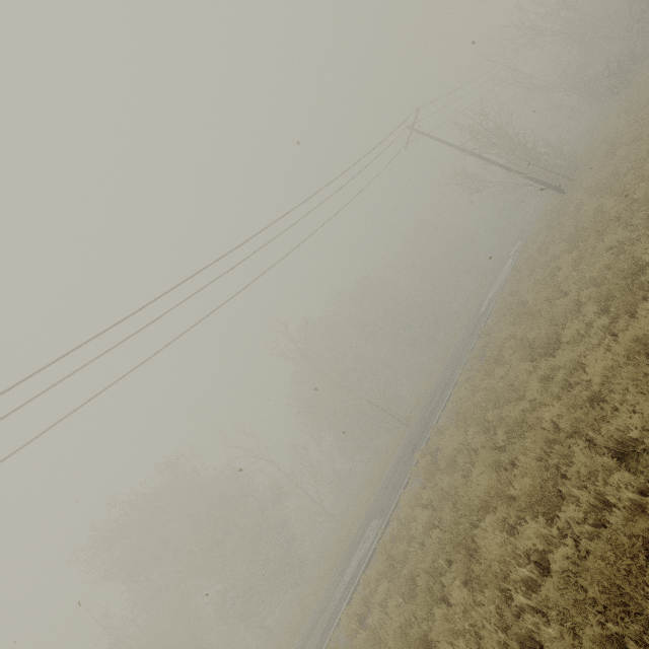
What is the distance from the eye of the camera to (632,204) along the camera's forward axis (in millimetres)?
10492

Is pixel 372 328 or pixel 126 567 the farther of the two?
pixel 372 328

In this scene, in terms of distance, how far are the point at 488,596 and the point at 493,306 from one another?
20536mm

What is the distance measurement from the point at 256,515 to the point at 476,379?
2706 centimetres

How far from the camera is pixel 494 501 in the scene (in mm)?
6758

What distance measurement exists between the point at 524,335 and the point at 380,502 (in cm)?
1204

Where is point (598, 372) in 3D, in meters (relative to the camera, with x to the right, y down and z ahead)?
(5.00, 0.88, 5.91)

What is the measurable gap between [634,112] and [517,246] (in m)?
13.1

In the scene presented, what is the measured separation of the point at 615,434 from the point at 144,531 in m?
33.6

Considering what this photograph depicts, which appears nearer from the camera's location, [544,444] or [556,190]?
[544,444]

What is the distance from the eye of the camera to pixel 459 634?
5523 millimetres

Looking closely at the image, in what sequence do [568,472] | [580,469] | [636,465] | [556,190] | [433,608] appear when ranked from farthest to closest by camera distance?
[556,190] → [433,608] → [568,472] → [580,469] → [636,465]

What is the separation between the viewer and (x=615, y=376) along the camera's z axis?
573 cm

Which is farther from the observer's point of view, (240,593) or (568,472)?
(240,593)

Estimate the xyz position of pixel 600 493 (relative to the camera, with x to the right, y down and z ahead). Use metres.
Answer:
(4.05, 2.48, 4.76)

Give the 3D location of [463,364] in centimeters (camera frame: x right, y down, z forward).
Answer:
(869, 250, 2023)

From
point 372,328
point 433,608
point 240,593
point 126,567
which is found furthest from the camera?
point 372,328

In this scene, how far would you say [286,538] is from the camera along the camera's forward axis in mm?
30188

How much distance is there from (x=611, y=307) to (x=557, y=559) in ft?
18.5

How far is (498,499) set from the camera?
6801 millimetres
